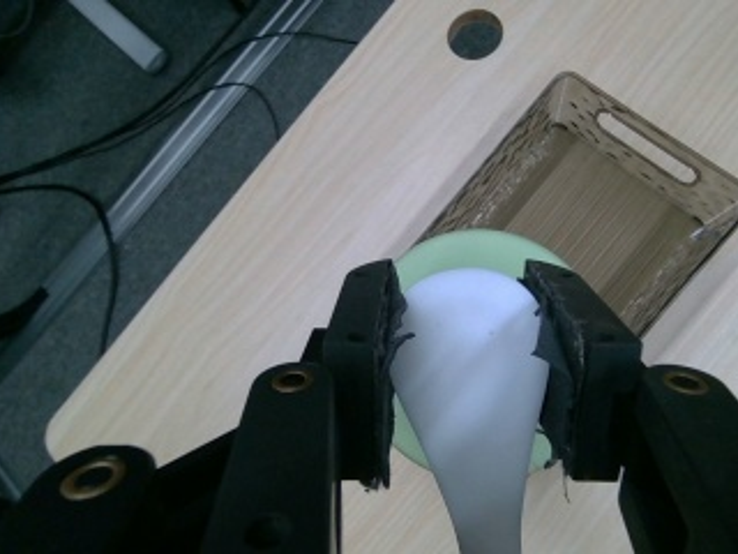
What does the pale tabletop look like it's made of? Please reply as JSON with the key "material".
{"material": "wood or wood-look laminate"}
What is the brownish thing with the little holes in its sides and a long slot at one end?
It is an open storage basket.
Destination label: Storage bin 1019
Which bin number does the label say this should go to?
Bin 1019
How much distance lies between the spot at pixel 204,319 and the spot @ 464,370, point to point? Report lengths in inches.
16.3in
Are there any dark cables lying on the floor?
Yes, several.
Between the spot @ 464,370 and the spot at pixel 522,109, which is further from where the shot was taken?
the spot at pixel 522,109
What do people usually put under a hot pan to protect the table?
A trivet
